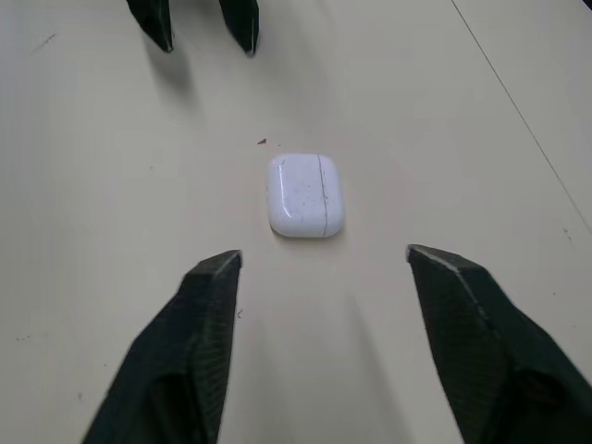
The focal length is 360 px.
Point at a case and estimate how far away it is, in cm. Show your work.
Location: (306, 193)
Edges: (267, 196), (342, 196)
Size in the image = 342 − 267 = 75 px
Physical size ≈ 4.5 cm
Distance from the camera = focal length × physical size / size in the image = 360 × 4.5 / 75 = 21.6 cm
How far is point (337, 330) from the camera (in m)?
0.188
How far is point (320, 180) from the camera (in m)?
0.214
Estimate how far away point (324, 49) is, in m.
0.278
